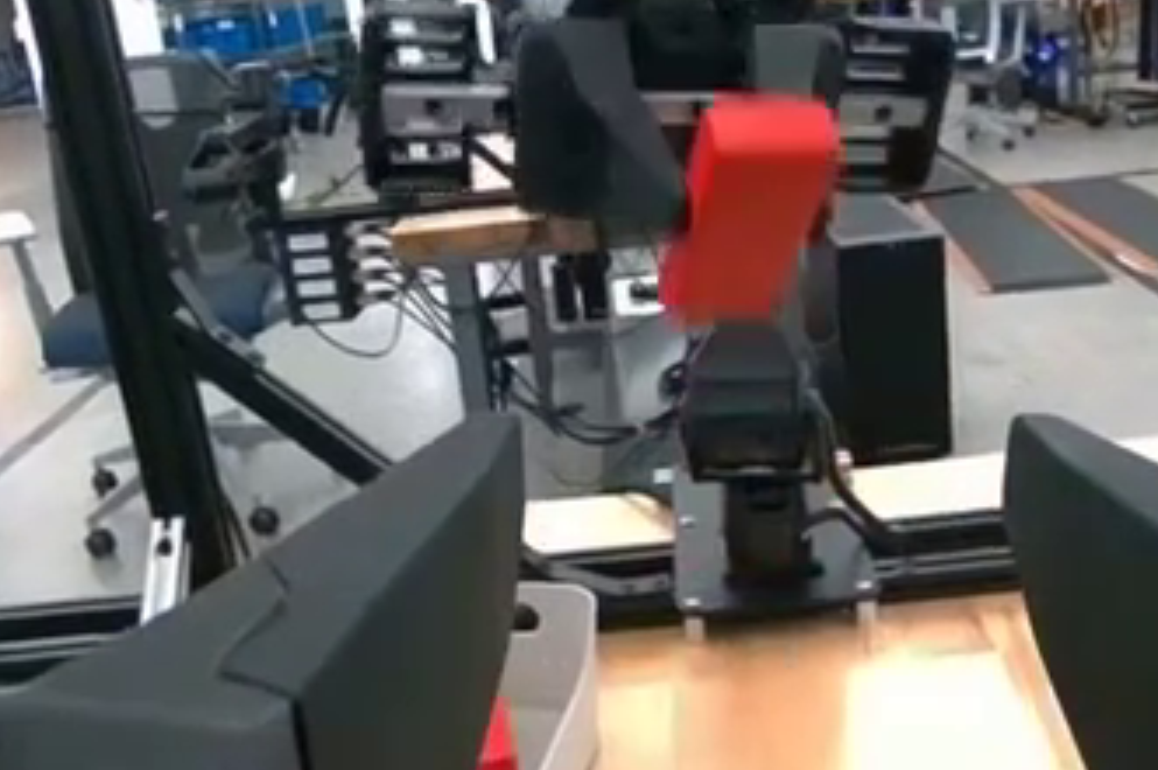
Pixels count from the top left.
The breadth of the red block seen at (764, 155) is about 3.2 cm.
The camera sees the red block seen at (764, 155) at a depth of 27.5 cm.
